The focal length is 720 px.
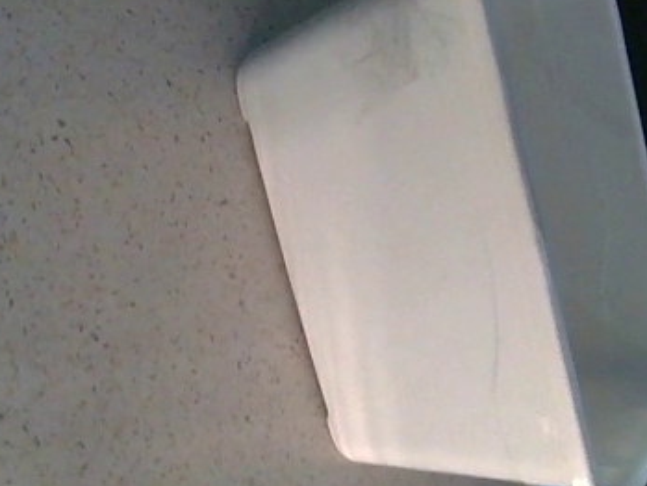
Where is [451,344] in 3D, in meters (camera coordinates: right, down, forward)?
(0.067, 0.053, 0.376)

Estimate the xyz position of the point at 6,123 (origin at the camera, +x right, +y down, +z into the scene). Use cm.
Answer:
(-14.5, -5.4, 33.2)

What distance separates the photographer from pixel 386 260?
0.395 metres

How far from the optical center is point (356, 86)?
0.388 metres

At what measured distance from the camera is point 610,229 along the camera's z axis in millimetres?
519

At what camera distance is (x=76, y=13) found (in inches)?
14.66

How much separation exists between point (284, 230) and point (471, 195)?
13.6cm

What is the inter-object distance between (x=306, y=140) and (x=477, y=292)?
0.134m

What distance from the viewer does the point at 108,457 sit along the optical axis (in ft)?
1.127

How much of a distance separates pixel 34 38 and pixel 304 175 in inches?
6.25

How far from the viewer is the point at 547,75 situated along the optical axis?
0.525 m

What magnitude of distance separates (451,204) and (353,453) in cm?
18.7

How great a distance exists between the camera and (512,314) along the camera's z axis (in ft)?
1.137

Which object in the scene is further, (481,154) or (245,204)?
(245,204)

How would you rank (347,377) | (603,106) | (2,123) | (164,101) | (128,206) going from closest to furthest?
(2,123) → (128,206) → (164,101) → (347,377) → (603,106)

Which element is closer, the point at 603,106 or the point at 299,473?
the point at 299,473

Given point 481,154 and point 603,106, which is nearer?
point 481,154

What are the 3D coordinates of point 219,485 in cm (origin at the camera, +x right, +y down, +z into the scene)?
(-5.8, 13.4, 39.3)

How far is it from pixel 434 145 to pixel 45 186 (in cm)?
18.8

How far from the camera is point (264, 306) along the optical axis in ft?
1.457

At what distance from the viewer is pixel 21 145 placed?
336 millimetres

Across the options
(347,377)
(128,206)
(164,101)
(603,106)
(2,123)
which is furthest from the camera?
(603,106)
